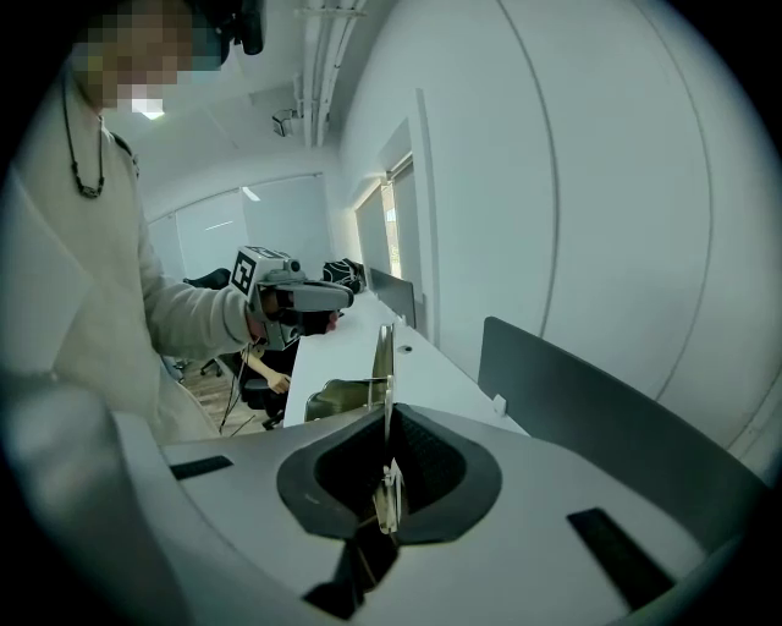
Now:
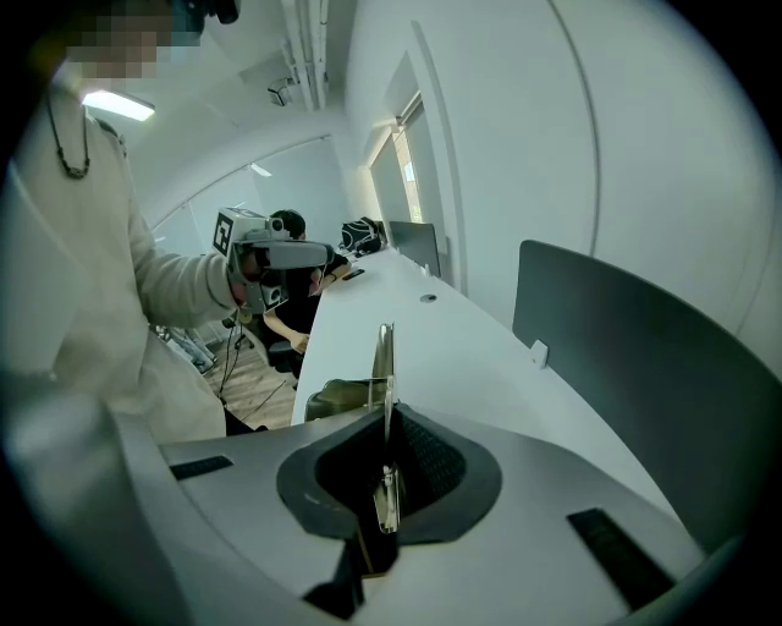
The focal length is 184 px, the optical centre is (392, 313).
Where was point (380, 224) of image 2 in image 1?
[360, 266]
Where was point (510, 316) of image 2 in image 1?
[476, 368]
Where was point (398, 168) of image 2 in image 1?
[383, 217]
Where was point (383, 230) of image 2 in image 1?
[362, 272]
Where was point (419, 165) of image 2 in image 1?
[403, 222]
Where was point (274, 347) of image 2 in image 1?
[249, 384]
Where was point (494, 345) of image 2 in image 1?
[462, 397]
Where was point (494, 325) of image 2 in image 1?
[462, 377]
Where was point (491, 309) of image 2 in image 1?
[460, 364]
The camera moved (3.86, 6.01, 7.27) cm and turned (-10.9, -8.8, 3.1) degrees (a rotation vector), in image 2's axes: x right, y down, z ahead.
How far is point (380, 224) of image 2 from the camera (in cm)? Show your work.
Match in image 1: (360, 266)
Lens distortion: small
Corrected for the turn = (360, 266) rotated by (10.9, 8.8, -3.1) degrees = (384, 229)
Disparity in y = 229 − 224 = 5 px, too small to triangulate
Depth ≈ 176.0 cm
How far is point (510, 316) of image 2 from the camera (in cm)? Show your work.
Match in image 1: (476, 368)
Lens distortion: too large to triangulate
Depth ≈ 55.9 cm
